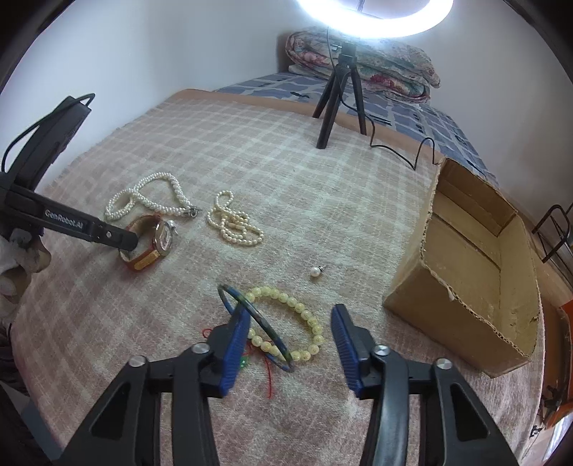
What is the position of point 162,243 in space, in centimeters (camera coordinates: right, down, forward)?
(-11.6, -0.6, 18.2)

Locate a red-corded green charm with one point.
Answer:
[243,362]

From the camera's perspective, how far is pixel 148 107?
42.5 centimetres

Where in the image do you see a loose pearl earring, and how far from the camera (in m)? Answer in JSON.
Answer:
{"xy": [316, 271], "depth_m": 0.185}

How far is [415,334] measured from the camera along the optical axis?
6.25 inches

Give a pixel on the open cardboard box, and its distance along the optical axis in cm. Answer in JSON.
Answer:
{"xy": [473, 258], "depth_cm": 21.1}

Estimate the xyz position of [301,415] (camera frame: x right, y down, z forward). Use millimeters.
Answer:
(9, 114, 121)

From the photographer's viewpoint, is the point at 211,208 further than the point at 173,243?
Yes

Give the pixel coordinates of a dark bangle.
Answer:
[256, 323]

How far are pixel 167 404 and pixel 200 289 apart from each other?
10.0 centimetres

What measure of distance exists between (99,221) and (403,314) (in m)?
0.27

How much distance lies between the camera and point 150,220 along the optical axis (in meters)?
0.20

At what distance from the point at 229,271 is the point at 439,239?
0.782 feet

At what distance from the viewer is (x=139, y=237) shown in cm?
19.6

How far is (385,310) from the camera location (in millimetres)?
172

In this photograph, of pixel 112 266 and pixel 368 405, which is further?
pixel 112 266

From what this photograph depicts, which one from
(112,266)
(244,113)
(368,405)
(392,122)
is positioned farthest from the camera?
(392,122)

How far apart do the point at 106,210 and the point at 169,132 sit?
22.0 cm

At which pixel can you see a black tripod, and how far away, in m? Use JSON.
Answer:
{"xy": [338, 97], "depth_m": 0.292}

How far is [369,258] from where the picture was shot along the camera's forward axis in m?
0.20

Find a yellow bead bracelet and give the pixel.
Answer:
(297, 323)

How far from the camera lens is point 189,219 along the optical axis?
214mm

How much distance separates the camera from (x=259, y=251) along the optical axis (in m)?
0.20
